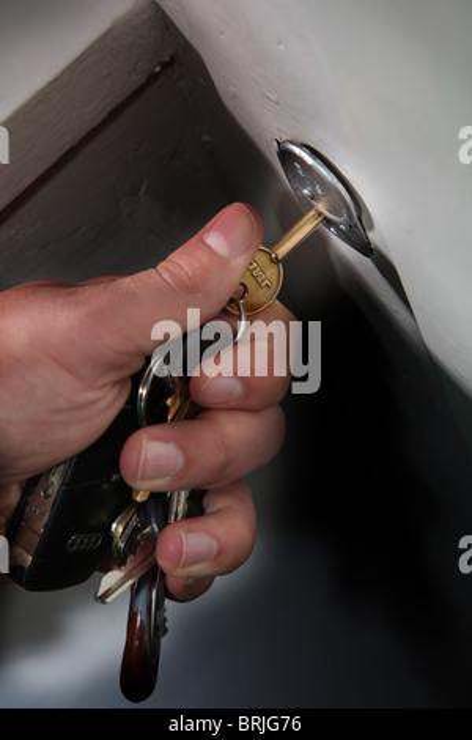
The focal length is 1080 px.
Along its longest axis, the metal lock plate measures 3.8 centimeters.
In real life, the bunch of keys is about 15.7 centimeters long.
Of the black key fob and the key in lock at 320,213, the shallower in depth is the key in lock.
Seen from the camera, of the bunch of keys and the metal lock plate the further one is the bunch of keys.
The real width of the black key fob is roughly 3.2 centimeters.
